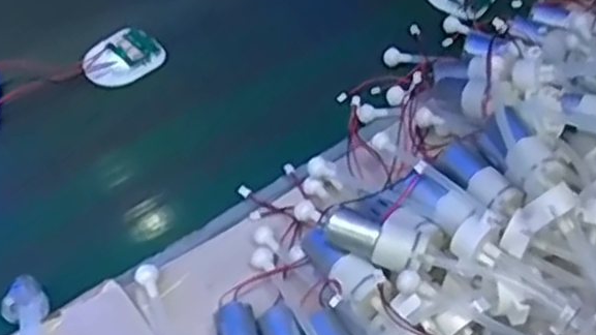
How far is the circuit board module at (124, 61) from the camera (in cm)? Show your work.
Edge pixels: (87, 79), (156, 39)
Actual size ≈ 6.2 cm
Apparent size = √((156 − 87)² + (79 − 39)²) = 80 px
Focal length ≈ 770 px
Depth = focal length × actual size ÷ apparent size = 770 × 6.2 ÷ 80 = 59.7 cm
